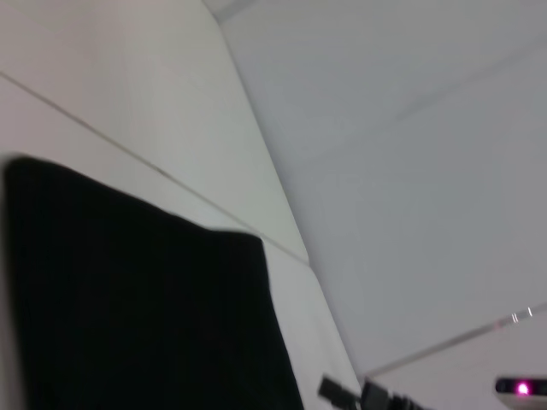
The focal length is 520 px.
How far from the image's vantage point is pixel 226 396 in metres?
0.374

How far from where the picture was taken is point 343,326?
80.9 cm

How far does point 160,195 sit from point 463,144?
1.736 feet

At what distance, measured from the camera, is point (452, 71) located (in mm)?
830

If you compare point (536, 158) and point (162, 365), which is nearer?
point (162, 365)

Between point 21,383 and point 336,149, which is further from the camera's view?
point 336,149

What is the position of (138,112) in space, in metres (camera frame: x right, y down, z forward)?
(-0.121, -0.089, 0.490)

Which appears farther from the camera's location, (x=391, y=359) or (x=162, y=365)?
(x=391, y=359)

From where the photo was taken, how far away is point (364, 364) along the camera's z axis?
2.568ft

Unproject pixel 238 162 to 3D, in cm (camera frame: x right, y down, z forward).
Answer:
(-4.1, -6.3, 73.2)

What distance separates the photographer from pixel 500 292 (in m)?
0.736

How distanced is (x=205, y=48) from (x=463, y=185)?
464 mm

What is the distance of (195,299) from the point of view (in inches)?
15.82

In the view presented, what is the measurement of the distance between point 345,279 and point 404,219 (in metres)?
0.131

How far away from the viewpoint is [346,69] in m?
0.901

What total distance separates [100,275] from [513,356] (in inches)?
24.07

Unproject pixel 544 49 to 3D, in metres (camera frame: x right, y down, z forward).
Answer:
(0.413, -0.237, 0.785)

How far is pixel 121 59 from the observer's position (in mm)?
513

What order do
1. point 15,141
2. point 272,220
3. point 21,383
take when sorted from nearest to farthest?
1. point 21,383
2. point 15,141
3. point 272,220

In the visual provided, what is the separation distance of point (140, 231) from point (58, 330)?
12.7 centimetres

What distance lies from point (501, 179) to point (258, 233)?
1.229 feet

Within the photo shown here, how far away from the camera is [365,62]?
890mm

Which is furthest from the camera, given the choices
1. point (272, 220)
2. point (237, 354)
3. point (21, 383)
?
point (272, 220)
